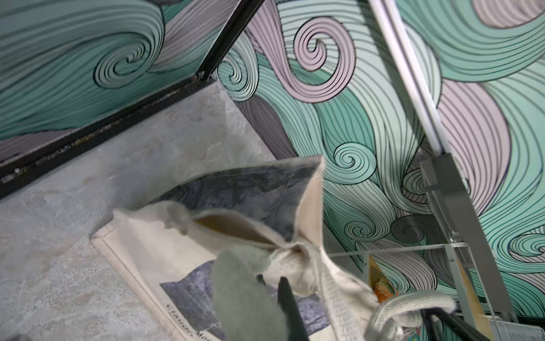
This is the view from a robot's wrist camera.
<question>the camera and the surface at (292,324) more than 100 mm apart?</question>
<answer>no</answer>
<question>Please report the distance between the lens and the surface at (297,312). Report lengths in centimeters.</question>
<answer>6.9 cm</answer>
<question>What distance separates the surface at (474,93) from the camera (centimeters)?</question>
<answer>37.1 cm</answer>
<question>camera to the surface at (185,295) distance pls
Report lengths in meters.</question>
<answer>0.216 m</answer>
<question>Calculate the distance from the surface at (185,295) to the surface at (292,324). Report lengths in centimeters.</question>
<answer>20.1 cm</answer>
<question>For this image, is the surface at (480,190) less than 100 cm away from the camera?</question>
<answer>yes</answer>
